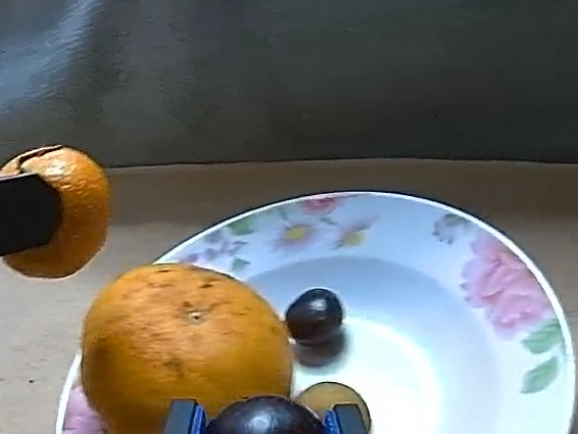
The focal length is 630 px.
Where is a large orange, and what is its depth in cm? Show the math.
Location: (170, 333)
Opposite edges: (84, 389), (268, 304)
Size in the image = √((268 - 84)² + (389 - 304)²) = 203 px
True size ≈ 6.6 cm
Distance from the camera = focal length · true size / size in the image = 630 · 6.6 / 203 = 20.5 cm
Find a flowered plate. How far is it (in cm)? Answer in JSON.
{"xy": [459, 351], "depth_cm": 21.3}
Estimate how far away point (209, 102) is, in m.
0.30
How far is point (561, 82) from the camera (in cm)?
23.8
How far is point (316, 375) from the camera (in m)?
0.23
